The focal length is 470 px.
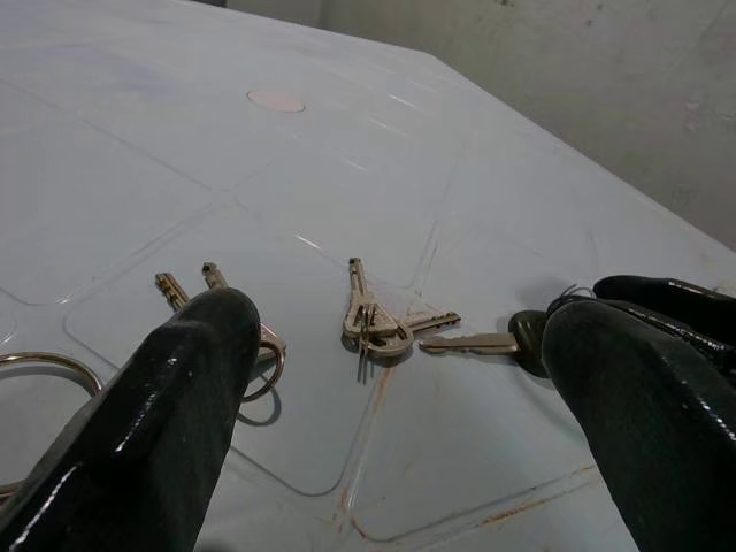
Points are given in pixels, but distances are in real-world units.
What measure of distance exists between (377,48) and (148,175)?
63.9 cm

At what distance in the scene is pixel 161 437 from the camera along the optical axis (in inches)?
2.35

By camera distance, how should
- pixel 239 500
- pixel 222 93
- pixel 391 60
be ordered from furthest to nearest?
pixel 391 60 → pixel 222 93 → pixel 239 500

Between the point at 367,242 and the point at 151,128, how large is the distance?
16.3 centimetres

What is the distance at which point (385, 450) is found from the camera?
0.153 meters

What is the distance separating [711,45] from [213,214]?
0.714m

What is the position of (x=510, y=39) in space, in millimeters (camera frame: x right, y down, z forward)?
(258, -439, 873)

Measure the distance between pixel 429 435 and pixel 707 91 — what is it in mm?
703

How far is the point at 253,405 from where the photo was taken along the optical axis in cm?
15.2

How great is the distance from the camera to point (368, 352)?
18.7 cm

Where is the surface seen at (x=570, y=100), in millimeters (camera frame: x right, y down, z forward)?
(346, -301, 811)

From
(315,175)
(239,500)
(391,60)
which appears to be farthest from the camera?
(391,60)

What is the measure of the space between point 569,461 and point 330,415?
0.298 feet

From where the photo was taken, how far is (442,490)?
0.483 ft

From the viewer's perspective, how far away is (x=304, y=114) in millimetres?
402

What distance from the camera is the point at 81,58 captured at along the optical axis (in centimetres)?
36.7

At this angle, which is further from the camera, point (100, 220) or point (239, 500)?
point (100, 220)

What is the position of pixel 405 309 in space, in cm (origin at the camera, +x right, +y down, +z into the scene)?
(1.5, 1.7, 21.6)

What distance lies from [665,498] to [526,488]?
98 mm

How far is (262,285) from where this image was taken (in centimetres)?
20.1

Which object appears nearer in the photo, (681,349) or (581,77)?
(681,349)

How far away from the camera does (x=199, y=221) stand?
0.228m

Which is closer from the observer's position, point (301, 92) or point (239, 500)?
point (239, 500)
